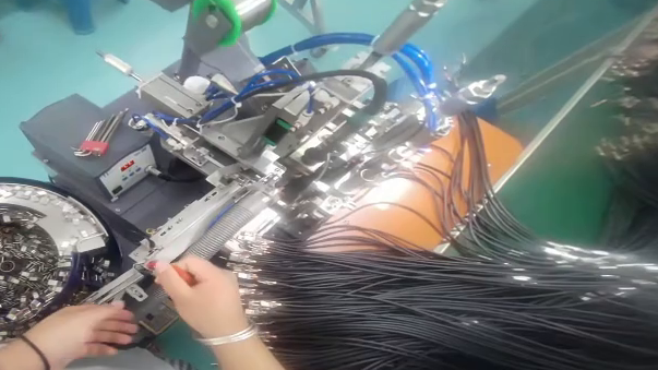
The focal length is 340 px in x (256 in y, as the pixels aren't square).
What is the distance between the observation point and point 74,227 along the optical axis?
1.123 ft

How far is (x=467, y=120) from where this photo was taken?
0.729 metres

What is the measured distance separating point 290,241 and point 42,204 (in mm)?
345

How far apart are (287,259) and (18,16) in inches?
71.45

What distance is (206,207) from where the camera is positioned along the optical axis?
459mm

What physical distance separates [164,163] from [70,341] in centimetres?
43.6

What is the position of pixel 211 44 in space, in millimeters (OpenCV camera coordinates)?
(-127, -210, 401)

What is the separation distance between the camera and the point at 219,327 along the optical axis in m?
0.293

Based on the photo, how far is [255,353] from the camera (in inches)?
11.40

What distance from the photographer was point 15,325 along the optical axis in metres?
0.258

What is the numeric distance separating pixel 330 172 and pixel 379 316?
0.268 meters

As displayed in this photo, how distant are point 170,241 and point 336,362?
284 mm

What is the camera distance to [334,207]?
1.560 ft

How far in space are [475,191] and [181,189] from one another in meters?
0.474

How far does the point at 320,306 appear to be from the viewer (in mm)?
436

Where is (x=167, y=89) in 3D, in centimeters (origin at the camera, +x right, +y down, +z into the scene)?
(-22.8, -19.5, 49.8)

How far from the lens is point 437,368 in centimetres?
45.7

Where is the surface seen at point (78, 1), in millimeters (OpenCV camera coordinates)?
(-1001, -1050, 1321)
